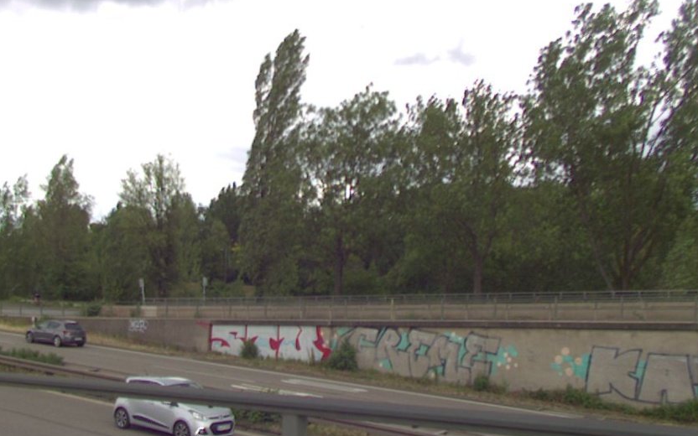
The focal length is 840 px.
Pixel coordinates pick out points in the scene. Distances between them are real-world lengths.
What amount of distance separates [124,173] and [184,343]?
2680cm

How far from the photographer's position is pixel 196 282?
7557cm

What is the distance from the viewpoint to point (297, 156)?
2005 inches

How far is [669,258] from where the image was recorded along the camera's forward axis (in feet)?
141

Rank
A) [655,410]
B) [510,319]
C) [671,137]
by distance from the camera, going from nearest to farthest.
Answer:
[655,410]
[510,319]
[671,137]

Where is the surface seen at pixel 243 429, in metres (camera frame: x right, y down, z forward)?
(-2.98, 5.86, 23.26)

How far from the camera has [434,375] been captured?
3722 centimetres

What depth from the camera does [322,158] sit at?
48.9 metres

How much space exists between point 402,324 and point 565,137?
18733mm

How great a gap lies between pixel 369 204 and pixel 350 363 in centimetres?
1027

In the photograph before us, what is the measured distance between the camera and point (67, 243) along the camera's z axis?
243 feet

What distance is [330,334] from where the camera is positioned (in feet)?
133

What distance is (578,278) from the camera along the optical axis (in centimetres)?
5096

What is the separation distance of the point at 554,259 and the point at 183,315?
23.7 meters

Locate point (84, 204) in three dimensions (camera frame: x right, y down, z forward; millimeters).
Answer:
(-24770, -1372, 76130)

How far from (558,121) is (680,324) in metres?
20.6

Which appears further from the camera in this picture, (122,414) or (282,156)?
(282,156)

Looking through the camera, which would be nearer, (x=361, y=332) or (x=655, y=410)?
(x=655, y=410)

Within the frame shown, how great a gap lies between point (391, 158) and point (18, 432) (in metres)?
32.9

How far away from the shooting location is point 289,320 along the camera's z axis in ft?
163

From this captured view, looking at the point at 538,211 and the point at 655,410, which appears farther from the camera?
the point at 538,211

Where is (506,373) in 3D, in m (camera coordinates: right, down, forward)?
(6.39, 6.29, 35.46)

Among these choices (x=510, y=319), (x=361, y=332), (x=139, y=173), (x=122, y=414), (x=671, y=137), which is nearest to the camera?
(x=122, y=414)
